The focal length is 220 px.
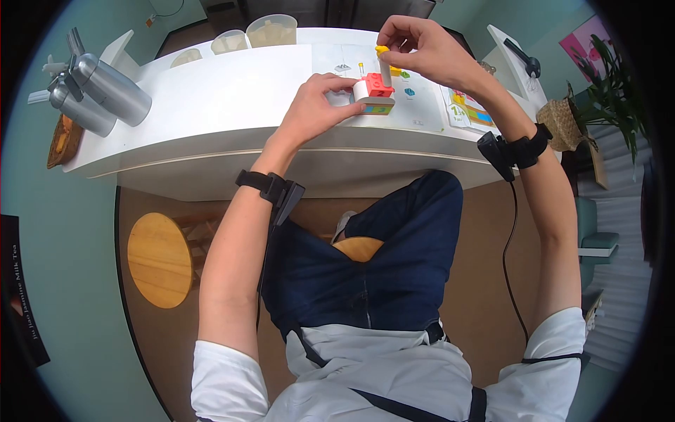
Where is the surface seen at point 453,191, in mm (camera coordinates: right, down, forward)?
(340, -57, 519)

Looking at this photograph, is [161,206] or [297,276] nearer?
[297,276]

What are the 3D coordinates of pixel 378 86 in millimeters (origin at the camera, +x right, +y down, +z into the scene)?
(69, -172, 255)

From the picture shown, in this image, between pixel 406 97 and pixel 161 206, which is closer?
pixel 406 97

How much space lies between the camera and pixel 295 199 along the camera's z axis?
0.314 meters

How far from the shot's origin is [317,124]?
27.2 cm

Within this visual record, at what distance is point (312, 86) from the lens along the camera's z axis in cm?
25.9

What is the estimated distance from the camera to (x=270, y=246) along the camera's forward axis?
1.670 feet

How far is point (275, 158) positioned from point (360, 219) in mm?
502

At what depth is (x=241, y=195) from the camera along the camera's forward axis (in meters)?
0.248

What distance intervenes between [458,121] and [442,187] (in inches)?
8.85

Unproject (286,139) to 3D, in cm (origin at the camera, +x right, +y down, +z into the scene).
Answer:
(-5.5, -9.6, 27.1)

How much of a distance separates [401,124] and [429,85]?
13.0 centimetres

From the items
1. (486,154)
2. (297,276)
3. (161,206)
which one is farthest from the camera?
(161,206)

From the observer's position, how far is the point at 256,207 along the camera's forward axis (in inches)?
9.84

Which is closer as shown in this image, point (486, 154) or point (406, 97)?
point (486, 154)

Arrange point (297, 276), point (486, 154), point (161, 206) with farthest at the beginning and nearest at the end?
point (161, 206) → point (297, 276) → point (486, 154)

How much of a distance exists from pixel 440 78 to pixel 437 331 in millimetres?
424

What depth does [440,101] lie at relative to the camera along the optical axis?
0.344 m

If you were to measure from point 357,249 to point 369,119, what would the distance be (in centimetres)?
31.0

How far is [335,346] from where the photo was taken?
1.038ft

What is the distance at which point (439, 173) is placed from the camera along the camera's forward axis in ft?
1.814

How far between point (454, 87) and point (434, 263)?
37.9 cm
